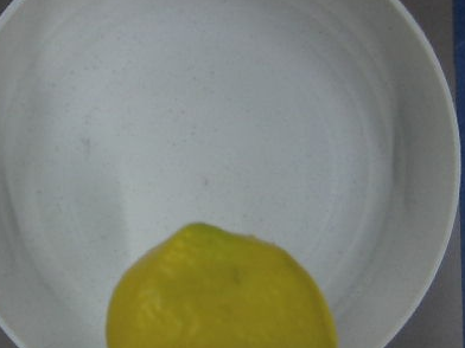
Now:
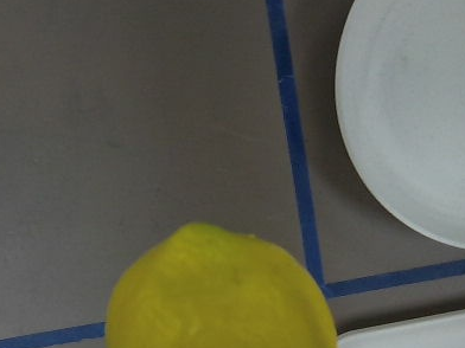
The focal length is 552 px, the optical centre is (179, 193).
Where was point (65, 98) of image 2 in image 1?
out of view
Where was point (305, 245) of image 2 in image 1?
out of view
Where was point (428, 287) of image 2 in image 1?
out of view
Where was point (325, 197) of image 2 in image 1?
out of view
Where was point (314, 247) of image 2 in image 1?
out of view
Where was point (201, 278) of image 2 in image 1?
moved
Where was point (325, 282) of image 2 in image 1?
out of view
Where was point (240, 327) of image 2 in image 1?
moved
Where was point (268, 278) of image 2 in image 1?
moved
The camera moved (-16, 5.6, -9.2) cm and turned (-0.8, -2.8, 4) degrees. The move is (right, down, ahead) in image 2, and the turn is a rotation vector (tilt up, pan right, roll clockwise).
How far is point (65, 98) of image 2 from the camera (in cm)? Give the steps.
Match in image 1: out of view, so can't triangulate
Estimated depth ~ 32.4 cm
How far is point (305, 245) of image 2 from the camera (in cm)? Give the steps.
Match in image 1: out of view, so can't triangulate
Estimated depth ~ 34.3 cm
